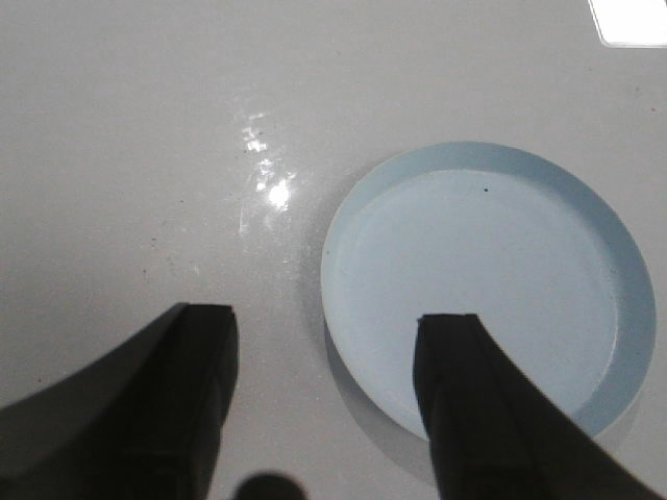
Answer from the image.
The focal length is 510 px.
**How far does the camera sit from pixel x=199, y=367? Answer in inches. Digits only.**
3.7

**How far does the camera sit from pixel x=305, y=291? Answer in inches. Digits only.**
11.7

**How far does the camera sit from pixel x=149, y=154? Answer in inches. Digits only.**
13.0

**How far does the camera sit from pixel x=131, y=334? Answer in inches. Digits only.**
11.0

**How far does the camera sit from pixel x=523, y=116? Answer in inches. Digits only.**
14.1

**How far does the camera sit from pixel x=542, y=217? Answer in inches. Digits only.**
12.8

